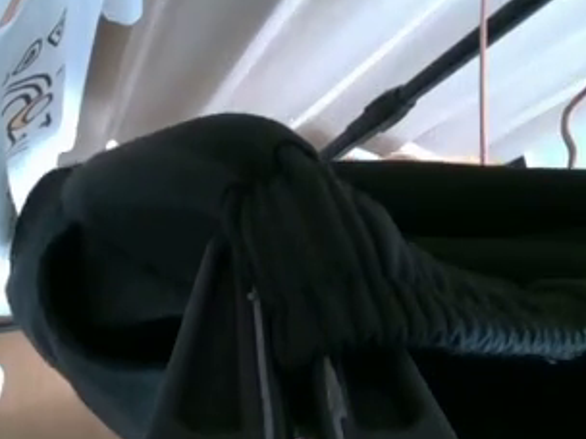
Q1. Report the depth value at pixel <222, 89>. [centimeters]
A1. Roughly 98.6 cm from the viewpoint.

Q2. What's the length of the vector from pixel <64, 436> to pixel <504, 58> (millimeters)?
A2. Approximately 1042 mm.

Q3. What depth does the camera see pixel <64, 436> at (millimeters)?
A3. Roughly 1132 mm.

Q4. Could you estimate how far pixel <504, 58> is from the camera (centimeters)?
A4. The camera is 112.8 cm from pixel <504, 58>.

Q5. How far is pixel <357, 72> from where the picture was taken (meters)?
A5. Somewhere near 1.075 m.

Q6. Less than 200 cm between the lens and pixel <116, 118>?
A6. Yep.

